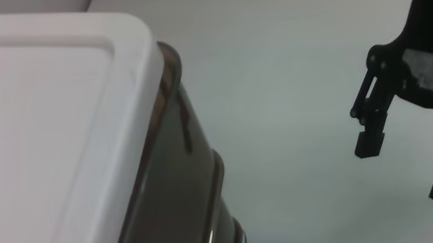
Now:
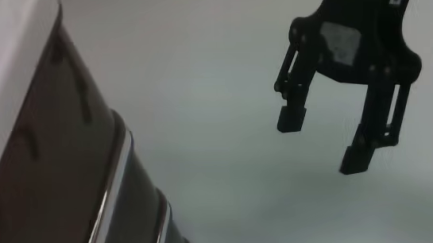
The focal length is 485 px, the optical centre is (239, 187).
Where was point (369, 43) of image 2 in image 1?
out of view
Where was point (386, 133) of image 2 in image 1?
out of view
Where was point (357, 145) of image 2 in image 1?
out of view
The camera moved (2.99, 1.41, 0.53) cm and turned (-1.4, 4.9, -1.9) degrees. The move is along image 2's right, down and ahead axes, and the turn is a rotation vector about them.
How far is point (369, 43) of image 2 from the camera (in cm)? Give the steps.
In image 1: out of view, so can't triangulate
Depth by eye ≈ 30.7 cm
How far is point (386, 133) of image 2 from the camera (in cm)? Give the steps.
In image 1: out of view, so can't triangulate
Depth by eye ≈ 32.5 cm
